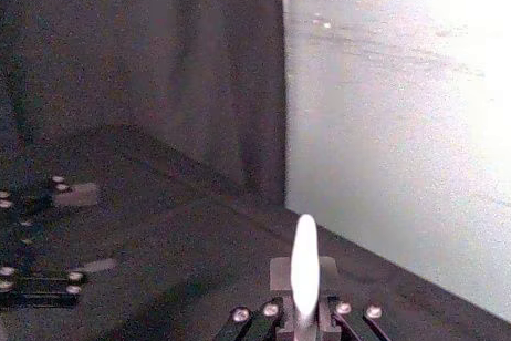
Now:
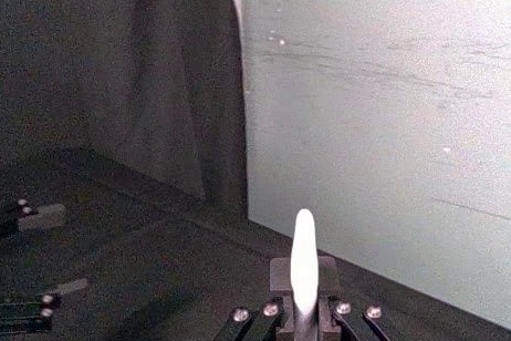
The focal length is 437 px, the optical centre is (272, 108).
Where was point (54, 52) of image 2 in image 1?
[101, 31]
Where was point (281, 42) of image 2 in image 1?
[326, 26]
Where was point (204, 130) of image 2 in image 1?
[244, 112]
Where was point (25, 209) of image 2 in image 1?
[60, 187]
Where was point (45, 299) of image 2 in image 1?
[72, 276]
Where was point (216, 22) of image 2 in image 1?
[260, 4]
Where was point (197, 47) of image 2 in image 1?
[240, 28]
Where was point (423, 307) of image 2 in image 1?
[457, 313]
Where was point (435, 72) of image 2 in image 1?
[489, 62]
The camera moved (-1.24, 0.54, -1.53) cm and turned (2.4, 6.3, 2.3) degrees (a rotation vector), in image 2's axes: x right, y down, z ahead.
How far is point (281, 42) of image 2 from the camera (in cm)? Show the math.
Match in image 1: (326, 26)
Lens distortion: small
With the camera's turn undone = (326, 26) rotated by (-2.4, -6.3, -2.3) degrees = (275, 44)
Parallax in x = 275 − 281 = -6 px, too small to triangulate
Depth ≈ 82.7 cm
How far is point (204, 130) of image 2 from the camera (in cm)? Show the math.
Match in image 1: (244, 112)
Lens distortion: small
With the camera's turn undone = (244, 112) rotated by (-2.4, -6.3, -2.3) degrees = (196, 133)
Parallax in x = 196 − 204 = -8 px, too small to triangulate
Depth ≈ 88.7 cm
